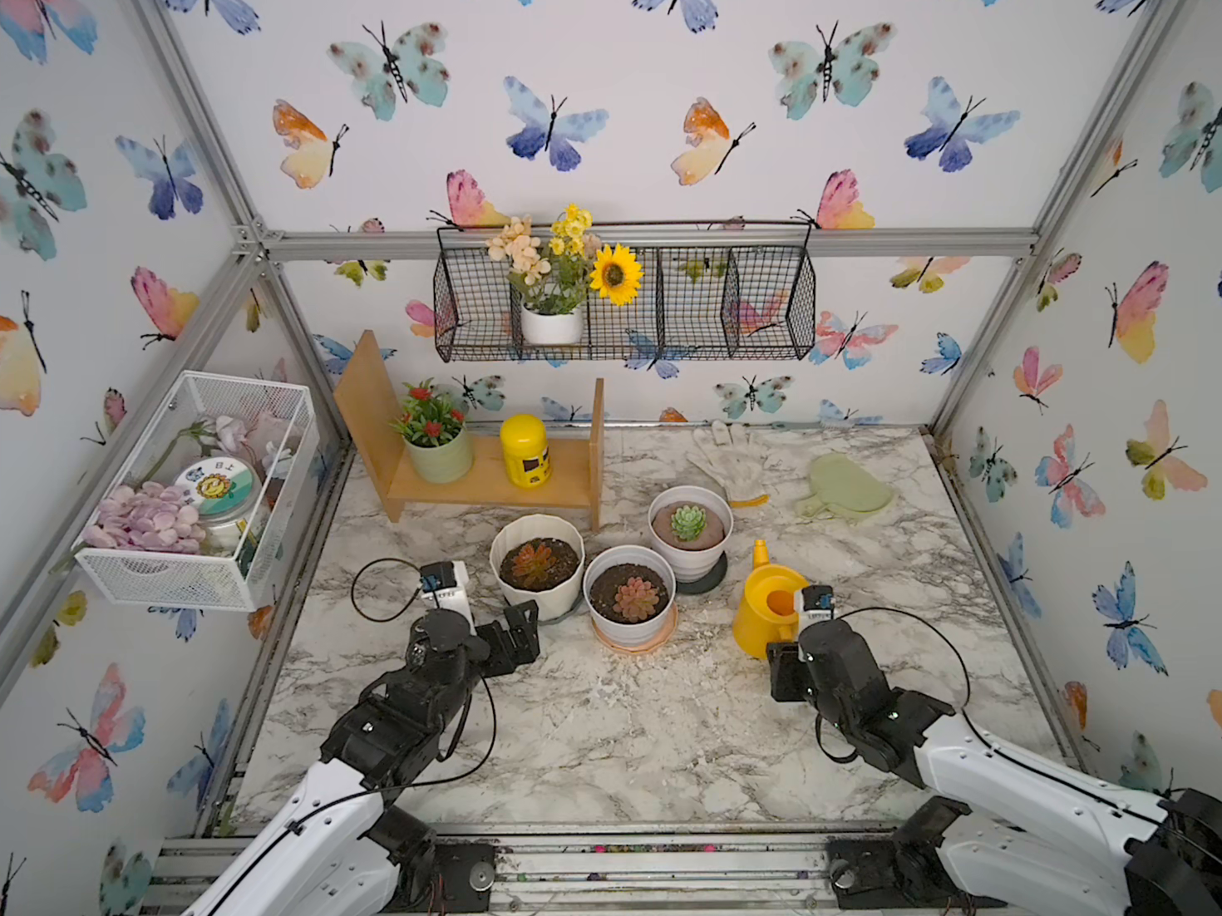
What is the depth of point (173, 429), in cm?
74.4
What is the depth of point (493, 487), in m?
1.04
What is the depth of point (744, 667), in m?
0.92
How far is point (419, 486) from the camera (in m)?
1.04
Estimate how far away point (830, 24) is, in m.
0.77
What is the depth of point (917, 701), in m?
0.64
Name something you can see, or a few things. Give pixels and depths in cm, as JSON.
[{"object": "green pot red flowers", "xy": [439, 448], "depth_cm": 97.4}, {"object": "white pot artificial flowers", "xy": [554, 273], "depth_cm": 87.6}, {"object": "yellow plastic bottle", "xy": [525, 445], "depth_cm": 98.3}, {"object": "pink artificial flower bunch", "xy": [136, 516], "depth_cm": 59.5}]
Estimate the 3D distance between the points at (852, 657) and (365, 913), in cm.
54.3
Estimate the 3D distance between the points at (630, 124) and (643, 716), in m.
0.81
